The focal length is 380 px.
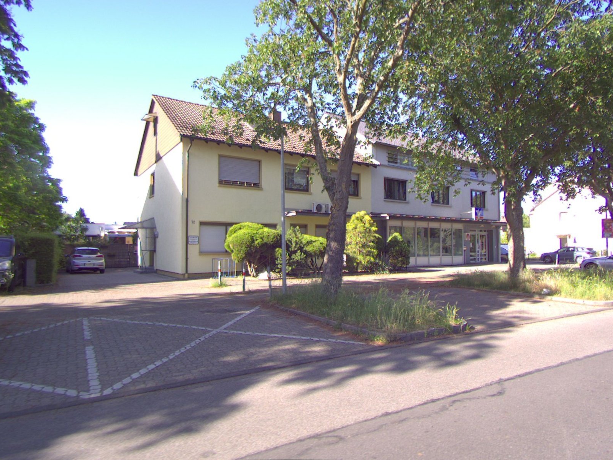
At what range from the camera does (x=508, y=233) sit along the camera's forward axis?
13.5 m

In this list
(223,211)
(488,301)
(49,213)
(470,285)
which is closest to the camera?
(488,301)

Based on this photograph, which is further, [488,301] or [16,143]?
[16,143]

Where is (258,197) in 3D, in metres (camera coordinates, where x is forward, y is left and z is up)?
(18.46, 2.39, 1.55)

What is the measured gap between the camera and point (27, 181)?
2871cm

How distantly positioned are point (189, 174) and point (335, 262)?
390 inches

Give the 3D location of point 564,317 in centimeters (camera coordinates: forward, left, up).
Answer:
(807, -539, -176)

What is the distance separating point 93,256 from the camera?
20.8 meters

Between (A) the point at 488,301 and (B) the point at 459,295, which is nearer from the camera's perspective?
(A) the point at 488,301

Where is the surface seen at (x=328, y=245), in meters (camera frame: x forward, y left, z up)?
(9.16, -0.54, -0.36)

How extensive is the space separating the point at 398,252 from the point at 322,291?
477 inches

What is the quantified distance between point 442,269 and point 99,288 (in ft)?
50.9

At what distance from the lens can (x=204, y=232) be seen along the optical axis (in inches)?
669

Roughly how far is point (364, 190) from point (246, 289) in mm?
12752

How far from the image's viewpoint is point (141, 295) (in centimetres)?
1036

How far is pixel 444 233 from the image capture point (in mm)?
29030

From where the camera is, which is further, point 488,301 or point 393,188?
point 393,188

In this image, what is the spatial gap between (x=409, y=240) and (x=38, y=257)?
1958 centimetres

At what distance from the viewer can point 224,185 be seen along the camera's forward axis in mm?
17439

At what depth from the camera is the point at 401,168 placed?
2462 centimetres

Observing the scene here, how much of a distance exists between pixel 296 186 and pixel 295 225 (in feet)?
12.4

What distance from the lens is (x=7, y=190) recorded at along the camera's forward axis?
923 inches

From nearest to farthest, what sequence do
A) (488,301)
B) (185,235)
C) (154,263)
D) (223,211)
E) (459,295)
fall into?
(488,301), (459,295), (185,235), (223,211), (154,263)
